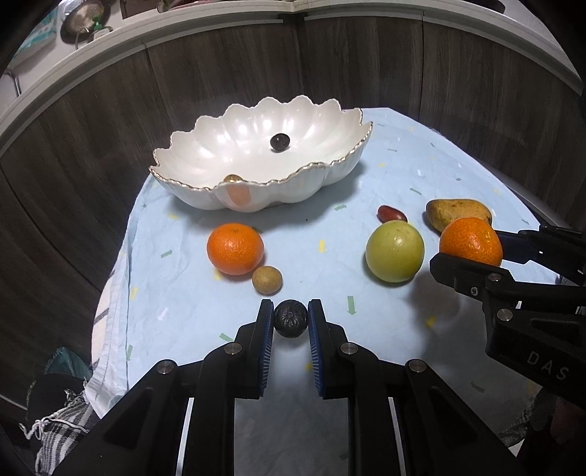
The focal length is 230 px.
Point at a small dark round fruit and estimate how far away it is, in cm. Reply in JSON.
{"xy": [289, 314], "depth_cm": 11.8}
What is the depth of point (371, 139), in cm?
33.5
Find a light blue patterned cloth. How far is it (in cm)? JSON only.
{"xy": [174, 308], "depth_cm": 17.4}
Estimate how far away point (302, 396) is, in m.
0.123
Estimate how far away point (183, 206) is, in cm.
26.5
